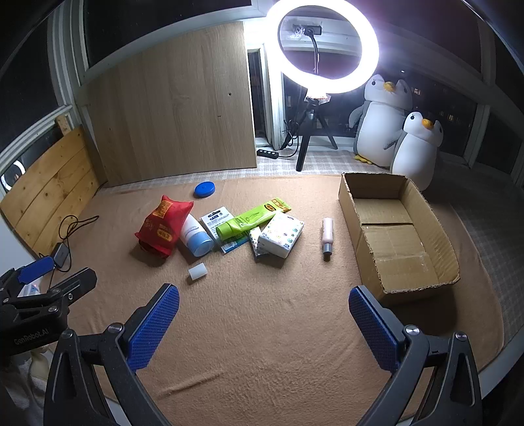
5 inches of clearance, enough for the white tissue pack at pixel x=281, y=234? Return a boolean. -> True
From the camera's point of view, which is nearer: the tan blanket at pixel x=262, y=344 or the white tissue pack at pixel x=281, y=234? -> The tan blanket
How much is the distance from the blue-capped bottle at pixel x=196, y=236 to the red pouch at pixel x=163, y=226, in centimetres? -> 6.4 centimetres
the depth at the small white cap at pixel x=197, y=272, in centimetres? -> 31.4 centimetres
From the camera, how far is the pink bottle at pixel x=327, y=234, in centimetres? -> 33.4 centimetres
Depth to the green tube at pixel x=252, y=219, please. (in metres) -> 0.375 metres
